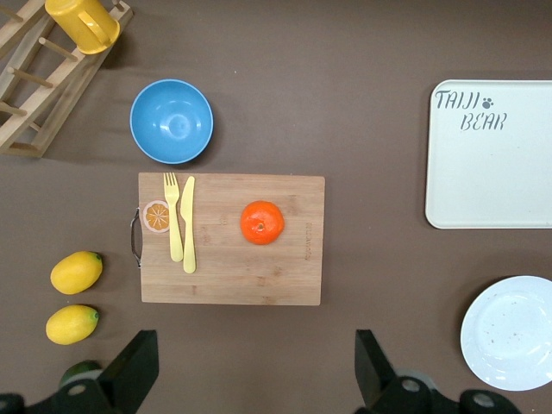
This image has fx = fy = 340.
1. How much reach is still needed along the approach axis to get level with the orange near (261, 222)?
About 380 mm along the axis.
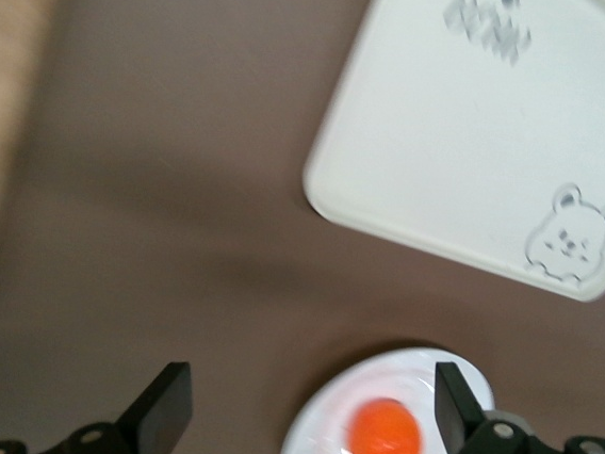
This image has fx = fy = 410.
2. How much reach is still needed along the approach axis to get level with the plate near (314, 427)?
About 218 mm along the axis.
